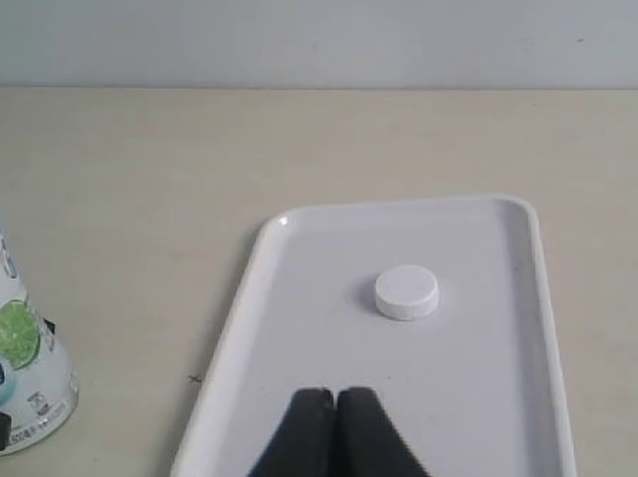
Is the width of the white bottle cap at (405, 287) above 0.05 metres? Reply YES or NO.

NO.

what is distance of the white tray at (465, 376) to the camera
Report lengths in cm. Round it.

39 centimetres.

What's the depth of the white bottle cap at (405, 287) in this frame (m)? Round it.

0.44 metres.

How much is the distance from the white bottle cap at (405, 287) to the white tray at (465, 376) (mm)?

72 millimetres.

